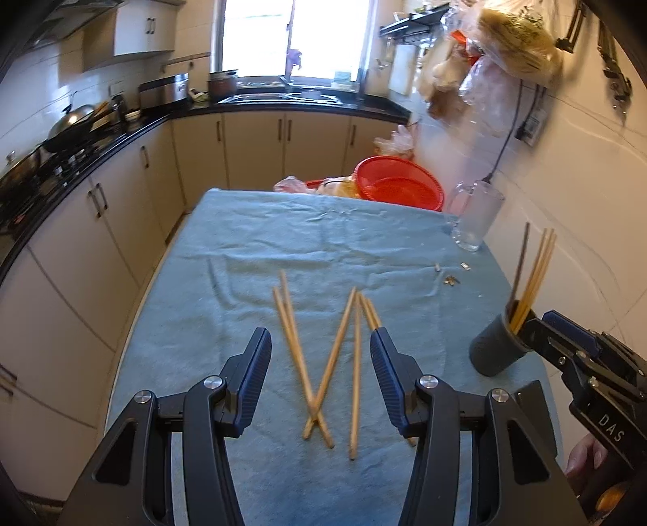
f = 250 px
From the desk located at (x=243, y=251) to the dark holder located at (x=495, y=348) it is 43cm.
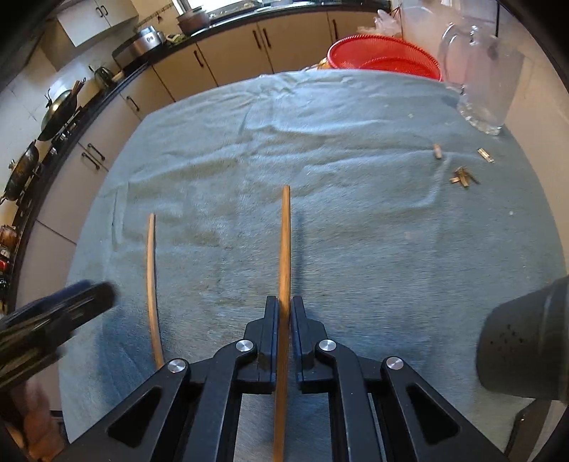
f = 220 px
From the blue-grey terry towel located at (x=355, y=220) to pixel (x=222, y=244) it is 11cm.
